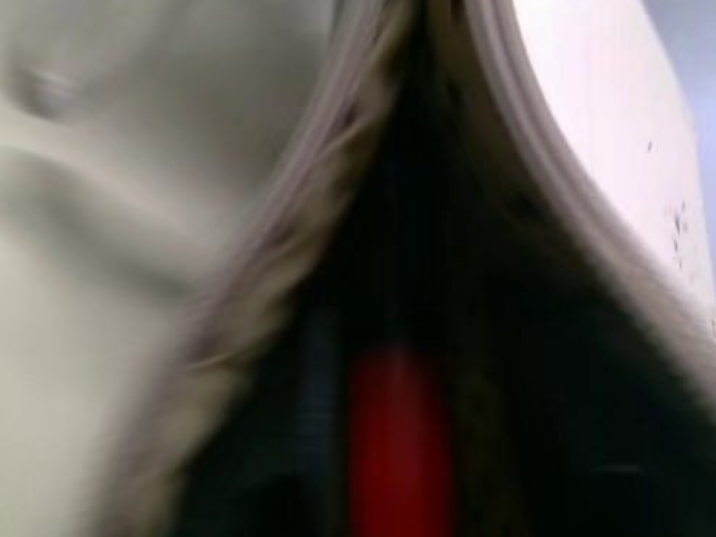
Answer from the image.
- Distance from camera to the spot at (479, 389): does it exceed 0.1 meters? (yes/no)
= no
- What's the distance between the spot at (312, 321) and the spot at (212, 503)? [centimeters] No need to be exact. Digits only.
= 2
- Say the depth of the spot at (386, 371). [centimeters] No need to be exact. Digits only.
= 8
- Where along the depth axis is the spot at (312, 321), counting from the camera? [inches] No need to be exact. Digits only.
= 3
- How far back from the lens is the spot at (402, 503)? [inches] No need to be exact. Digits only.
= 3
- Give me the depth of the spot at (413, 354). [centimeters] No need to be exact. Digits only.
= 8
